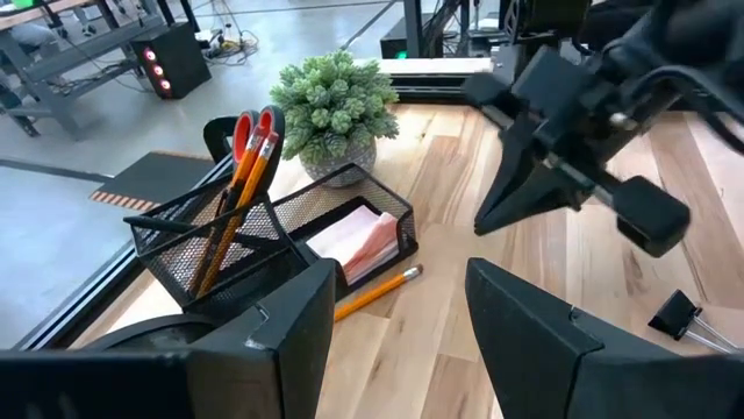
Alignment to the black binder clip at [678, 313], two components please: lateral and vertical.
About 21.2 centimetres right and 10.7 centimetres down.
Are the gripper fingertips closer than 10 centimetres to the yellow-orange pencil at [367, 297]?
no
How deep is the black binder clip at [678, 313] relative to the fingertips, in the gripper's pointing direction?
About 13.6 centimetres, forward only.
